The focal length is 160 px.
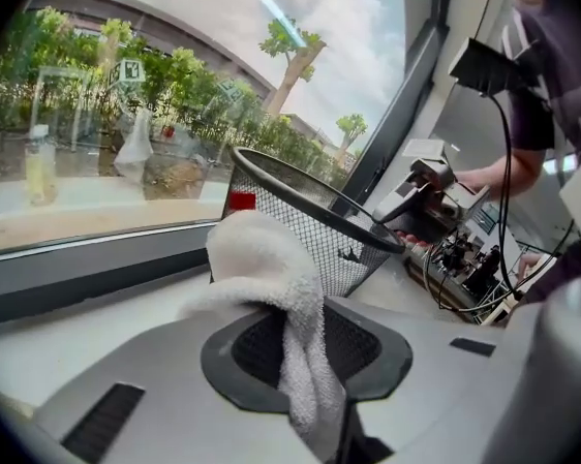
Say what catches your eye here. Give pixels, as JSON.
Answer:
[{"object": "bench", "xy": [462, 271]}, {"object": "mesh trash bin", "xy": [308, 229]}, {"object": "broad window", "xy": [122, 93]}]

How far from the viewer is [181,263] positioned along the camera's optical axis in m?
0.269

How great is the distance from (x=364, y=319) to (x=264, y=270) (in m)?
0.066

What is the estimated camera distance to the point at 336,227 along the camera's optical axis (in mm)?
121

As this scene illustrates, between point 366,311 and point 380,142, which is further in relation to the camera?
point 380,142

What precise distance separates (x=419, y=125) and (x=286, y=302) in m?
1.998

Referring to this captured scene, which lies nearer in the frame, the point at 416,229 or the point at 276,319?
the point at 276,319

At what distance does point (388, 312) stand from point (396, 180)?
5.870 feet

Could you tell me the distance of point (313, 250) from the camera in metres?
0.131

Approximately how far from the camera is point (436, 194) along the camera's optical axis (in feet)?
0.583

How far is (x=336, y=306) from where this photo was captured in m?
0.088

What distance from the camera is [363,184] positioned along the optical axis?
102.4 centimetres

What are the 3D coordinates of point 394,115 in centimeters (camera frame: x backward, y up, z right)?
(-79.6, 82.6, 72.8)

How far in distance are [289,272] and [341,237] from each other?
0.059m

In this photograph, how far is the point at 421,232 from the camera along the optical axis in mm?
202

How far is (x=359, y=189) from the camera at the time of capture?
40.75 inches

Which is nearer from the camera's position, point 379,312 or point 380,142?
point 379,312

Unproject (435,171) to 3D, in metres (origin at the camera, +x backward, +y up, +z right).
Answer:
(-0.158, 0.084, 0.203)
